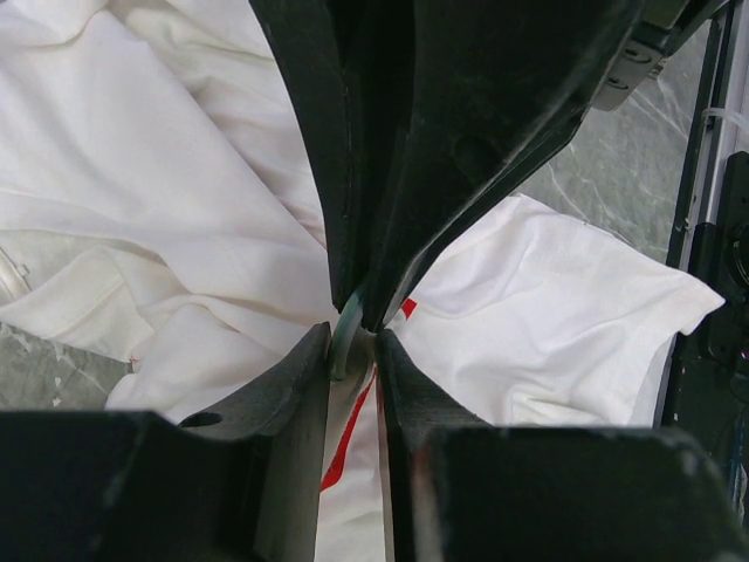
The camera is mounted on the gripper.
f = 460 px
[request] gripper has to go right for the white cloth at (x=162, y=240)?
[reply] no
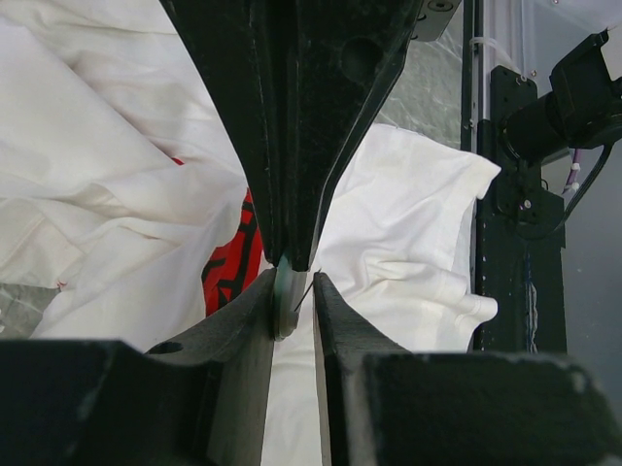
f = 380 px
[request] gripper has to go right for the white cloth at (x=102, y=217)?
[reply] no
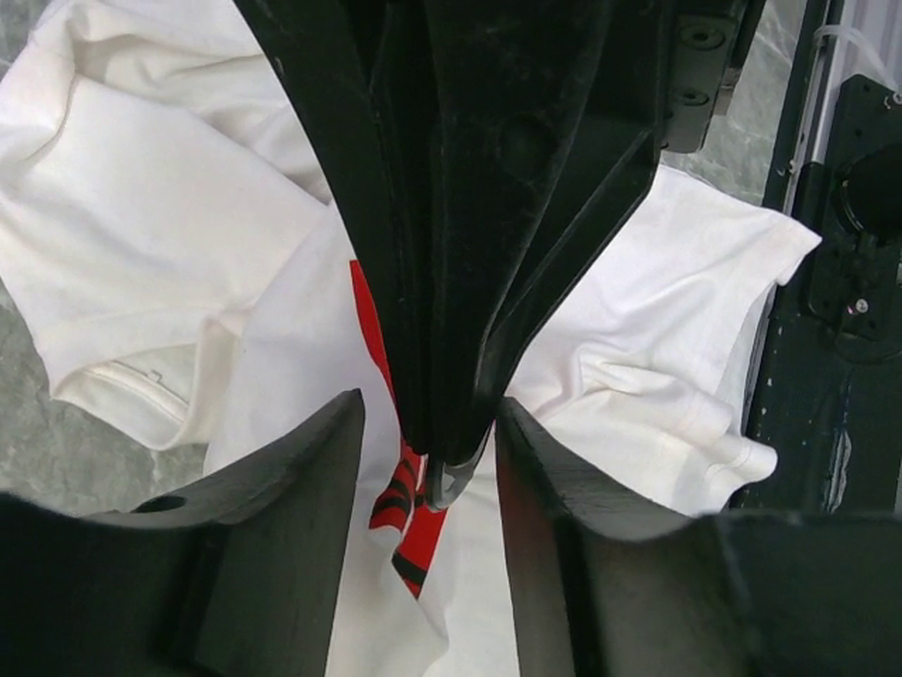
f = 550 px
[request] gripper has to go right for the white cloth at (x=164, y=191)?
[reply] no
